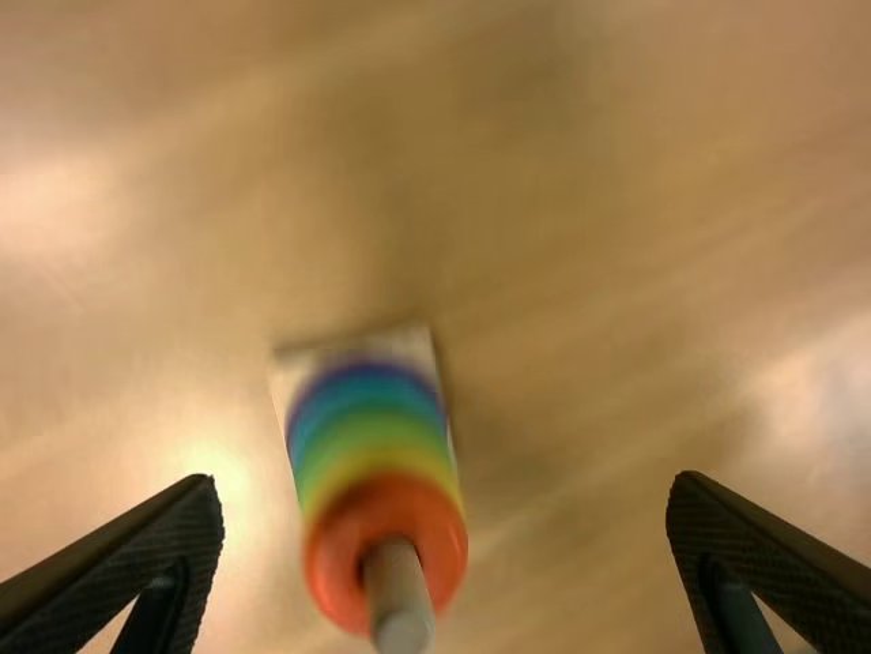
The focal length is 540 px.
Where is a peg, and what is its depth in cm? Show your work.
Position in the image: (398, 600)
Endpoints: (367, 601), (428, 593)
Size in the image = √((428 - 367)² + (601 - 593)²) = 62 px
Actual size ≈ 1.4 cm
Distance from the camera = focal length · actual size / size in the image = 540 · 1.4 / 62 = 12.2 cm
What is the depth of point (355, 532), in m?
0.143
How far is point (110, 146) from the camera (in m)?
0.258
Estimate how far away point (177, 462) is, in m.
0.276
